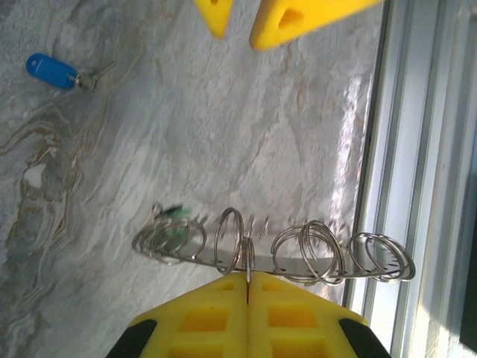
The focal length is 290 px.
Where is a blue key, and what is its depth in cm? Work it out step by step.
Position in the image: (43, 67)
Opposite edges: (28, 60), (74, 81)
Apparent span = sqrt((74 - 28)**2 + (81 - 60)**2) = 51 px
Actual span ~ 4.7 cm
Depth = focal length * actual span / apparent span = 290 * 4.7 / 51 = 26.7 cm
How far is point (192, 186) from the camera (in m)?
0.262
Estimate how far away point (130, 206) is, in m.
0.261
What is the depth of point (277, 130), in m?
0.264
